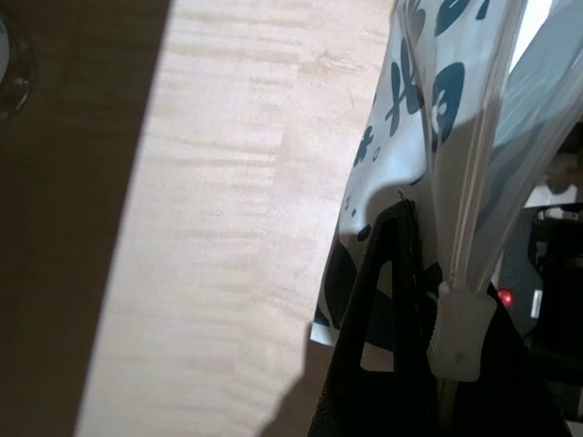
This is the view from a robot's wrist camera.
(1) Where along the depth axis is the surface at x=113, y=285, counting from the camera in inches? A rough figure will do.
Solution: around 11 inches
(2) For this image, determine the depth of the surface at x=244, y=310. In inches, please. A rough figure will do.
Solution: around 11 inches
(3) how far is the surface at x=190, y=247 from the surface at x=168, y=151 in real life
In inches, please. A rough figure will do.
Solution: around 2 inches
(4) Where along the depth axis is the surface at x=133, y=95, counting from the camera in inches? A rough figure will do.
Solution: around 12 inches
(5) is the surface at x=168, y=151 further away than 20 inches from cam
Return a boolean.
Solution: false
